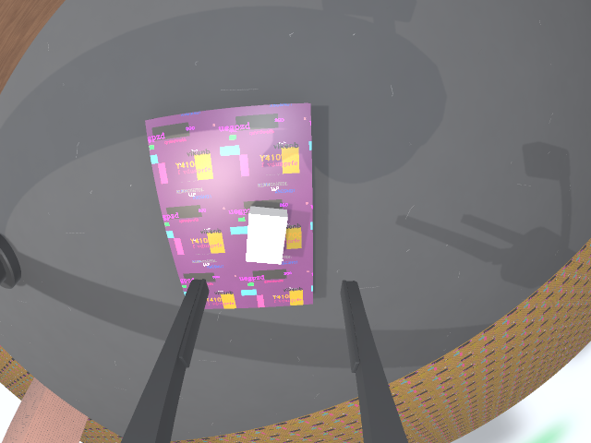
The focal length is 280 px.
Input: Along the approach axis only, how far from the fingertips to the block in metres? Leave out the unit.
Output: 0.089
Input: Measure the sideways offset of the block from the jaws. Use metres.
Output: left 0.013
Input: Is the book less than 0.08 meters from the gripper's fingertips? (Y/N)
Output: N
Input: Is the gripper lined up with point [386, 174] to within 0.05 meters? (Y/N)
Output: N
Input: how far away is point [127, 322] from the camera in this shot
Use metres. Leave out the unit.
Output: 0.291
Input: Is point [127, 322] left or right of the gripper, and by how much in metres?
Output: left 0.204
